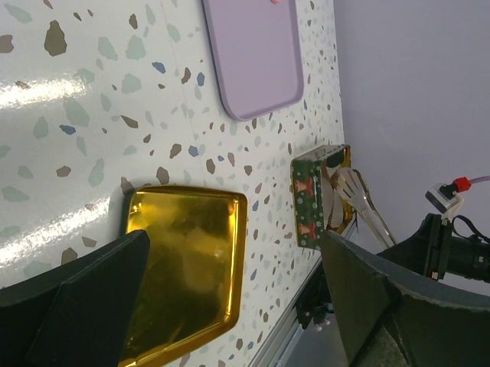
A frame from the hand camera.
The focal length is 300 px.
1. Relative to where the hand is now, is the tin at (309,195) left or right? Tell me briefly.
Right.
2. Could you estimate how far the tin at (309,195) is from the camera (cm)? Tell me briefly.
Approximately 51.3 cm.
